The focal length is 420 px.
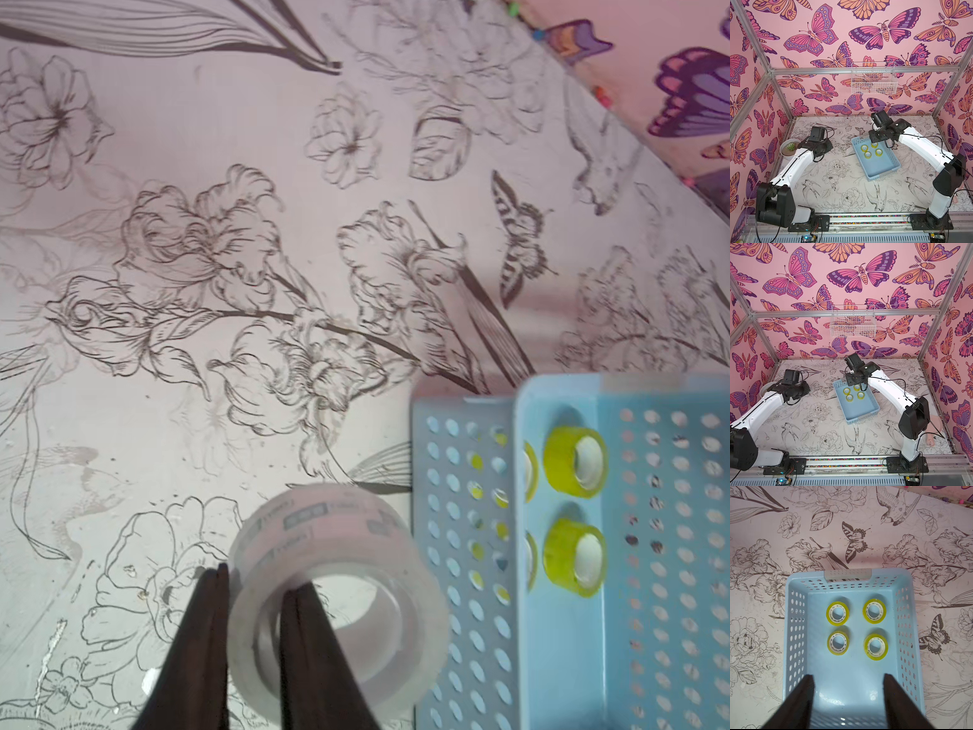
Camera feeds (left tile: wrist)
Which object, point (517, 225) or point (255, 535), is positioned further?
point (517, 225)

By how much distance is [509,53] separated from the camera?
0.365 metres

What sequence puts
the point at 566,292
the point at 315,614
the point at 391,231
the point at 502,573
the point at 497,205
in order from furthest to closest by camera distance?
1. the point at 566,292
2. the point at 497,205
3. the point at 391,231
4. the point at 502,573
5. the point at 315,614

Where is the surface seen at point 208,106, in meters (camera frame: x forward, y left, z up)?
(0.223, 0.089, 0.138)

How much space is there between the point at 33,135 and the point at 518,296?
0.336 m

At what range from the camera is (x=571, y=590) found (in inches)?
14.38

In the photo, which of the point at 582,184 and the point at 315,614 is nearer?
the point at 315,614

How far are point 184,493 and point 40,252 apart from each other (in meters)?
0.136

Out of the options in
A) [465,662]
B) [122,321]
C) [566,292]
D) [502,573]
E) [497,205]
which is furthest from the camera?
[566,292]

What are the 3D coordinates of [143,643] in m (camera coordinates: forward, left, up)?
(0.197, 0.112, -0.134)

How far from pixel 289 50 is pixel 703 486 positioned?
38.6 centimetres

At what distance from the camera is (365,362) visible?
0.919 feet

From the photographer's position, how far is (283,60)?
251mm

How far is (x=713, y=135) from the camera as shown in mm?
484

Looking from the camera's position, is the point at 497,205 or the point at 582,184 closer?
the point at 497,205

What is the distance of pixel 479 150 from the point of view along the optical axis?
34.4 centimetres

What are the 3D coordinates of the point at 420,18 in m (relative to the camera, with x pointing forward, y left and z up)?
(0.315, -0.036, 0.231)

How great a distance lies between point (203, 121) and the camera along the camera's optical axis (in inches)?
8.71

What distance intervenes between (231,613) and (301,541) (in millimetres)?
19

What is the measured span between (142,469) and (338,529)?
156 millimetres

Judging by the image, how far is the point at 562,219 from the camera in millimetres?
395

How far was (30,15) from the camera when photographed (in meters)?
0.171

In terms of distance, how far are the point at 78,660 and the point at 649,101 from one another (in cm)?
59.7
